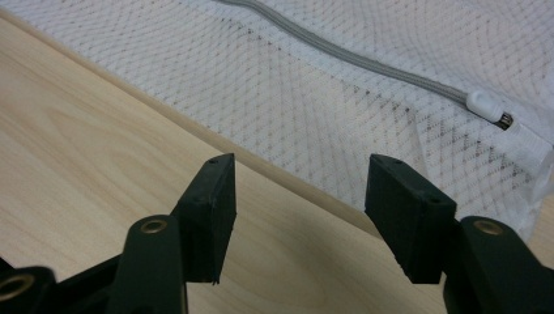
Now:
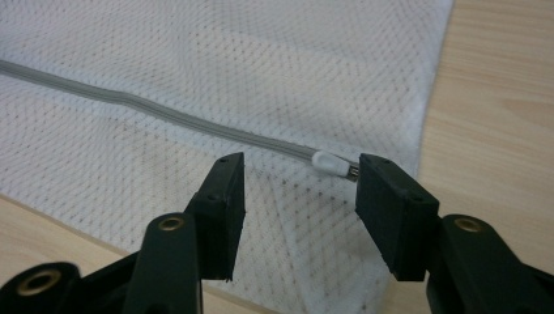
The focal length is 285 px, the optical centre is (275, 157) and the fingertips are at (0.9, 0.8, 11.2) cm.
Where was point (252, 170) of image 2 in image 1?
[389, 100]
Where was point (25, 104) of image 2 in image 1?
out of view
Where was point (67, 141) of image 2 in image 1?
[176, 35]
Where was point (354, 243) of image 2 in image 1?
[497, 189]
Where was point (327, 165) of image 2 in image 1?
[484, 105]
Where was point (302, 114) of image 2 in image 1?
[437, 58]
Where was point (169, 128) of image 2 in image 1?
[293, 43]
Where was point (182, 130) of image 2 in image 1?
[307, 48]
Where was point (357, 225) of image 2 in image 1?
[500, 173]
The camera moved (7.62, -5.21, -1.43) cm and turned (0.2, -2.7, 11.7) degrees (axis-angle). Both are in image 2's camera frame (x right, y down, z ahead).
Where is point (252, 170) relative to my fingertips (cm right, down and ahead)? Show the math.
Match in image 1: (389, 100)
Lens distortion: small
With the camera's turn undone = (389, 100) rotated by (-0.2, 2.7, -11.7) degrees = (390, 76)
Parallax in x = 390 - 252 = 138 px
Pixels from centre = 390 - 275 = 115 px
Depth = (focal length * move right - pixels from centre * move ahead) / parallax = (285 * 7.62 - 115 * (-1.43)) / 138 = (2171.7 - (-164.45)) / 138 = 2336.15 / 138 = 16.9 cm
Right of the camera = (x - centre x) * depth / focal length = (252 - 275) * 16.9 / 285 = -1.4 cm
Down from the camera = (y - centre y) * depth / focal length = (170 - 157) * 16.9 / 285 = 0.8 cm
From the fingertips = (right, down, depth) - fingertips = (-1.4, 0.8, 16.9) - (0.9, 0.8, 11.2) = (-2.3, 0.0, 5.7) cm
Would closing now pinch that exact spot? no
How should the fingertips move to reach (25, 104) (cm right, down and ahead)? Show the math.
Match in image 1: out of view, so can't triangulate
Depth by eye ~ 20.7 cm
Right of the camera ~ -18.4 cm
Down from the camera ~ -3.9 cm
From the fingertips = (right, down, depth) - fingertips = (-18.4, -3.9, 20.7) - (0.9, 0.8, 11.2) = (-19.3, -4.7, 9.5) cm
Would closing now pinch that exact spot? no
